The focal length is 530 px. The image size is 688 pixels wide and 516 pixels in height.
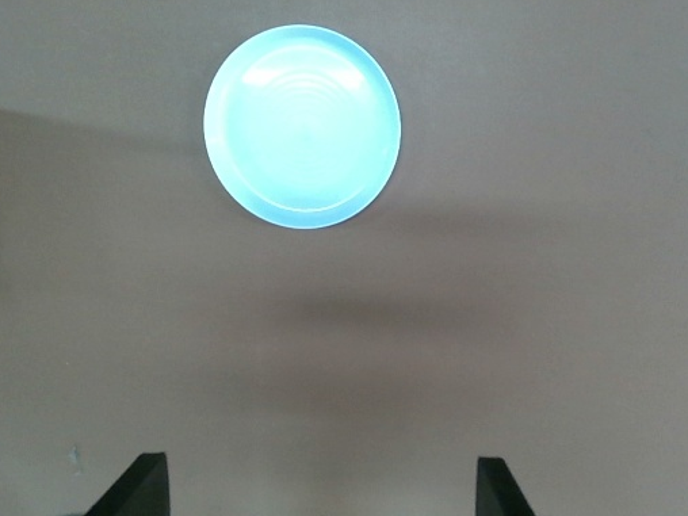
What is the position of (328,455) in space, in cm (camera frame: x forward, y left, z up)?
(61.0, 1.8, -23.4)

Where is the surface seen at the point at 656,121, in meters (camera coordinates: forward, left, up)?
(0.498, -0.302, 0.132)

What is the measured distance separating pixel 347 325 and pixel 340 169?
166mm

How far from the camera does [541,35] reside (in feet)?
1.589

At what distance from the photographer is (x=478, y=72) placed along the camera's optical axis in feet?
1.626

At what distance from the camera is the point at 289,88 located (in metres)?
0.505

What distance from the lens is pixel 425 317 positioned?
56.0 centimetres

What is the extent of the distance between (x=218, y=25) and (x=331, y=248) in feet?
0.774

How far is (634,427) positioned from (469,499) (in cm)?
21.1

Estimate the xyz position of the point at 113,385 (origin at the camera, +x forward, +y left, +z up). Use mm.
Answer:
(599, 263, -145)

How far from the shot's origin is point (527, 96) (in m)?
0.499

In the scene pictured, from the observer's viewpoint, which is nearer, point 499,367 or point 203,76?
point 203,76

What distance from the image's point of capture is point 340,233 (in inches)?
21.33

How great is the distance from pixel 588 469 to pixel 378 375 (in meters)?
0.279

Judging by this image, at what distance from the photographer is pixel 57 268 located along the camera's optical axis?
56.5cm

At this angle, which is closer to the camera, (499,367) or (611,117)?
(611,117)

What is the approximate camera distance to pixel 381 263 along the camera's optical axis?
54.8 cm

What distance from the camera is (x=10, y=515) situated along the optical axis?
0.654m

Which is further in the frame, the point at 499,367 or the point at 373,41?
the point at 499,367

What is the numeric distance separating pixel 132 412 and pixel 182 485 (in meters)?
0.112

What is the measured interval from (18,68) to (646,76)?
1.960 feet
